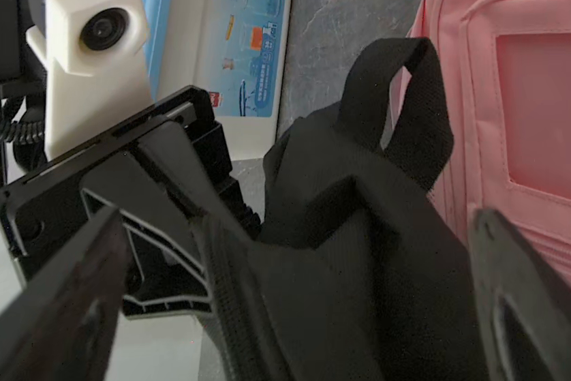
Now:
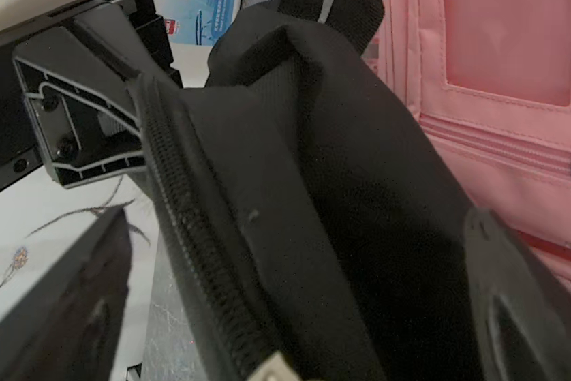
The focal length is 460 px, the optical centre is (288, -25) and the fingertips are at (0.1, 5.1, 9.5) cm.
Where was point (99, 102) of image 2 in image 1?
[164, 243]
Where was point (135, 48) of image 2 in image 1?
[196, 174]
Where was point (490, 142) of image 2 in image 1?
[563, 254]
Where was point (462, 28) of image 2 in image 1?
[523, 122]
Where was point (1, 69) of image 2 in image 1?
[69, 199]
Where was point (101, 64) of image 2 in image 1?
[165, 197]
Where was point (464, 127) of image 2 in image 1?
[532, 232]
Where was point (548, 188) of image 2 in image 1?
out of view
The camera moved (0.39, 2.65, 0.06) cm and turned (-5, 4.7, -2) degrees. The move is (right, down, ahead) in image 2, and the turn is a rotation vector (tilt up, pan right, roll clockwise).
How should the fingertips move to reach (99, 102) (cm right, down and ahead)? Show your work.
In image 1: (164, 243)
Lens distortion: small, but non-square pixels can throw off triangulation
Estimated depth: about 16.0 cm
Right of the camera: about -6.6 cm
Down from the camera: about 4.1 cm
Offset = (right, down, depth) - fingertips = (-6.6, 4.1, 16.0) - (0.1, 5.1, 9.5) = (-6.7, -1.0, 6.5) cm
Between the fingers? no
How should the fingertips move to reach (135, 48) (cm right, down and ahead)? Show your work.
In image 1: (196, 174)
Lens distortion: small, but non-square pixels can throw off triangulation
Estimated depth: about 17.8 cm
Right of the camera: about -5.9 cm
Down from the camera: about 2.6 cm
Offset = (right, down, depth) - fingertips = (-5.9, 2.6, 17.8) - (0.1, 5.1, 9.5) = (-6.0, -2.5, 8.3) cm
Between the fingers? no
